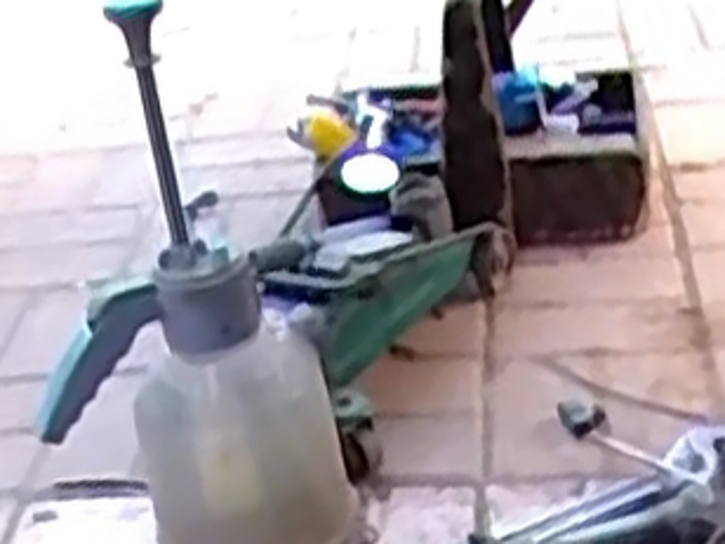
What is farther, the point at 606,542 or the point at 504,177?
the point at 504,177

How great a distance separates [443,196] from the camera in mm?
1491

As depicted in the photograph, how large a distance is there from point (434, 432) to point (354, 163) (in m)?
0.33

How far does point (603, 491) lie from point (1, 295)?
28.40 inches

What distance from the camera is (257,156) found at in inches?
72.38

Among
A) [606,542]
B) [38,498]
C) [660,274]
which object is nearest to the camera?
[606,542]

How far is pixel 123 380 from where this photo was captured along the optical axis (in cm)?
120.7

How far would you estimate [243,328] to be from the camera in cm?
106.7

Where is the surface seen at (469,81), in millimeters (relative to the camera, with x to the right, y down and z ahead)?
(110, -197, 1582)

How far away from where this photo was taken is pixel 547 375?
1.36 meters

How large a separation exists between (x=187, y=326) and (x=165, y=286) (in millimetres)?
35

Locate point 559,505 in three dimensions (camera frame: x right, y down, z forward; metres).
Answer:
(0.152, 0.181, 1.193)

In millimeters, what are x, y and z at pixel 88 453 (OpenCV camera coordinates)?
(-226, 150, 1232)

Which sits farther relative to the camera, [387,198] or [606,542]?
[387,198]

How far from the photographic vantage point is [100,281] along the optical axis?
5.277 feet

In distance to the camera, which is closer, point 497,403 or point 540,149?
point 497,403

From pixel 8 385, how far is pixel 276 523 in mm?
409

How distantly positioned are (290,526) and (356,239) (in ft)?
1.03

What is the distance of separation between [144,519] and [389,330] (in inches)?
11.23

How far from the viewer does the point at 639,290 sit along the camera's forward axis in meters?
1.50

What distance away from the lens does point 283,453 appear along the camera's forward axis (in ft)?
3.67

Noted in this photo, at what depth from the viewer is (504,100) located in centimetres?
161.7

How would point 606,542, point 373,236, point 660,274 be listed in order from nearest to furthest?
point 606,542 < point 373,236 < point 660,274
